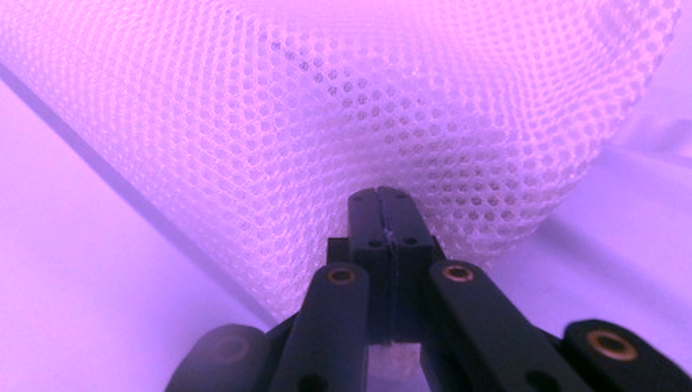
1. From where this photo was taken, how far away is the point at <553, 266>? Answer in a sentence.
The distance between the lens and the point at <553, 266> is 6.3 in.
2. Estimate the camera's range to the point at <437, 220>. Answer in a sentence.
The z-distance from the camera to the point at <437, 220> is 4.6 in.
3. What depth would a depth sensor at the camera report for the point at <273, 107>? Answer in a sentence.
The camera's distance to the point at <273, 107> comes out to 4.6 in.
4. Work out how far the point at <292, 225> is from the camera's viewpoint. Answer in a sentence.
Measured from the camera, the point at <292, 225> is 4.7 in away.
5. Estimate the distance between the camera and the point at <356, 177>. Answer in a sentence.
The z-distance from the camera to the point at <356, 177> is 4.8 in.
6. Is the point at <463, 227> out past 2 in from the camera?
Yes
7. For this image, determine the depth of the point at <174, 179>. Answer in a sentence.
The point at <174, 179> appears at a camera distance of 5.2 in.
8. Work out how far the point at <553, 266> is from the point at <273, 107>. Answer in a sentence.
Between the point at <553, 266> and the point at <273, 107>, the distance is 5.5 in.
